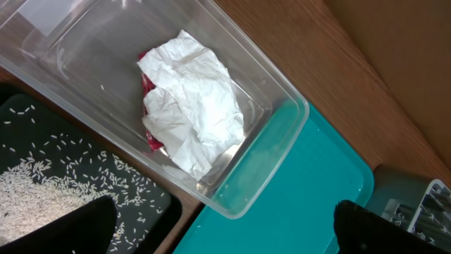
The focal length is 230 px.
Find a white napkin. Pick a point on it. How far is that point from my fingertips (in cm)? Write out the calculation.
Where the fingertips would meet: pixel (224, 208), depth ≈ 9.5 cm
White napkin: pixel (193, 119), depth ≈ 30.4 cm
Forward = object depth − fingertip depth = 30.4 − 9.5 = 20.9 cm
Right of the fingertips ≈ -4.3 cm
Down from the fingertips ≈ -4.5 cm
Total distance = √(forward² + right² + down²) = √(20.9² + (-4.3)² + (-4.5)²) = 21.8 cm
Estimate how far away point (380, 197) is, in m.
0.478
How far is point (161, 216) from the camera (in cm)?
34.7
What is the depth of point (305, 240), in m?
0.450
